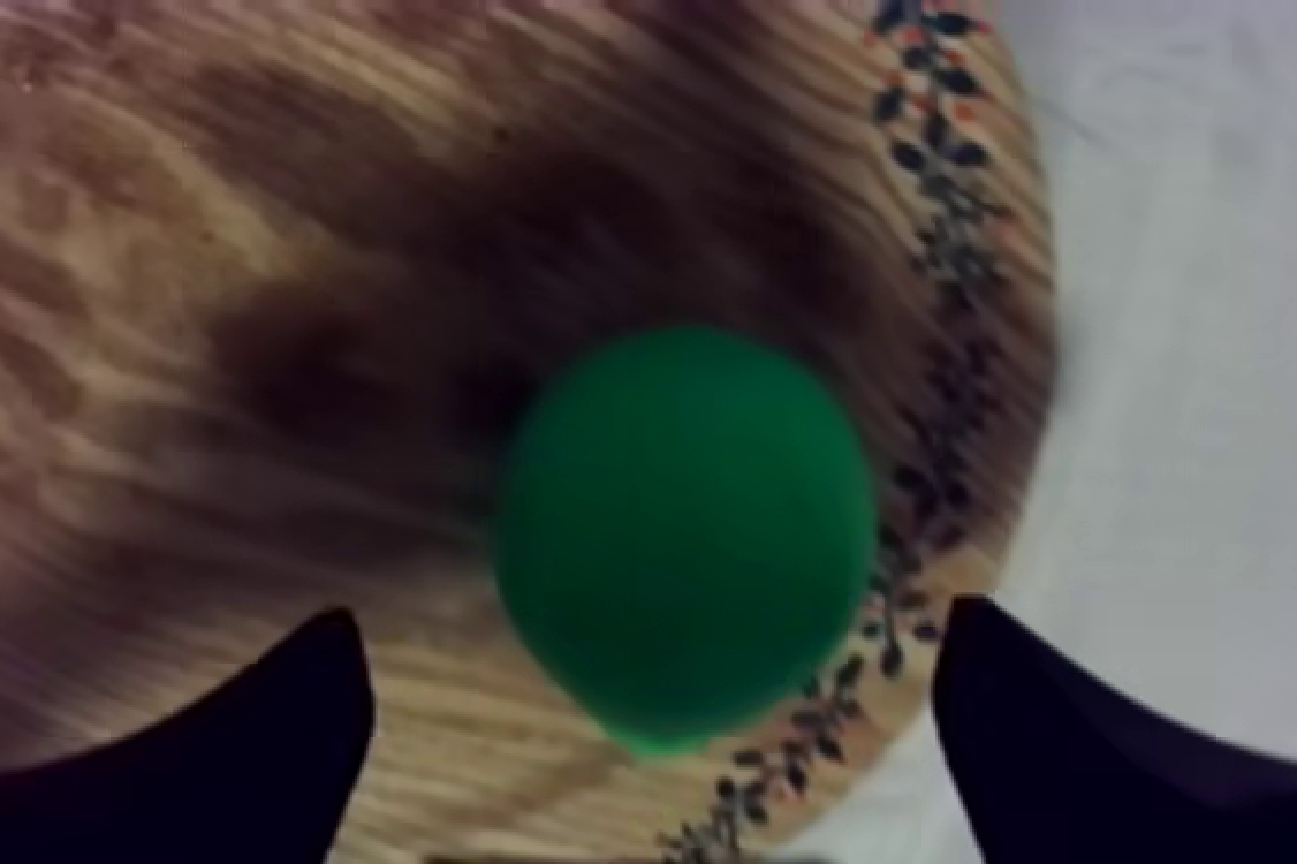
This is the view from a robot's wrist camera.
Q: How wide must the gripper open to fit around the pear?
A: The pear is approximately 0.059 m in width.
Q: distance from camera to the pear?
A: The estimated depth of the pear from the camera is 0.122 m.
